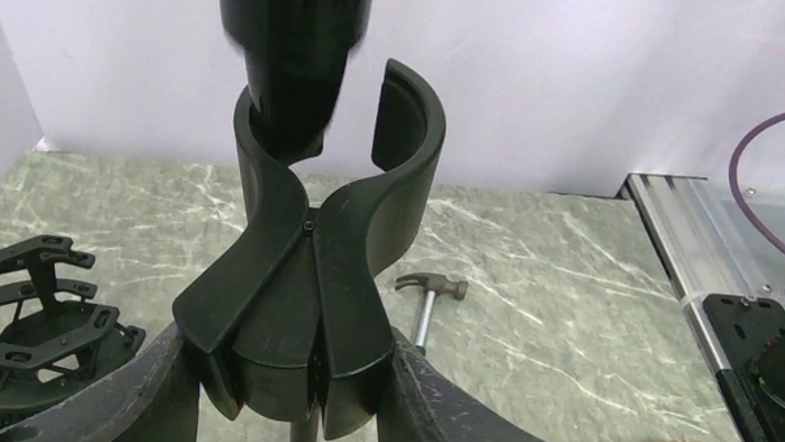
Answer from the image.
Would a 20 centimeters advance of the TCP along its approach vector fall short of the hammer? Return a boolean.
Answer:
True
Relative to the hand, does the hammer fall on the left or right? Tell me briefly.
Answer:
Right, no doubt.
